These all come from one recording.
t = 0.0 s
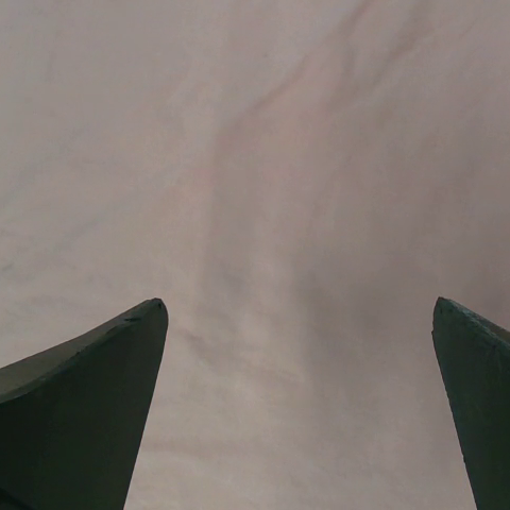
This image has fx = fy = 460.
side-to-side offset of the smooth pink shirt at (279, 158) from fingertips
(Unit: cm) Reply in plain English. My estimate is 1 cm to the left.
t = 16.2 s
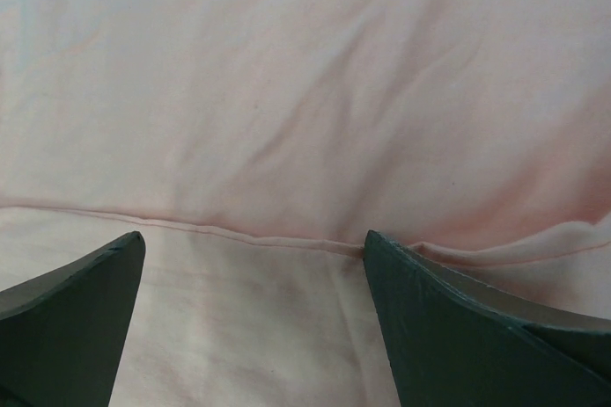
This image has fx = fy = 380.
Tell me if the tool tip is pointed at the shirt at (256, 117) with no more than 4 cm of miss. Yes.
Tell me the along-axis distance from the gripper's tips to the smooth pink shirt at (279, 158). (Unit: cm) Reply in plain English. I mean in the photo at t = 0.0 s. It's 9 cm.
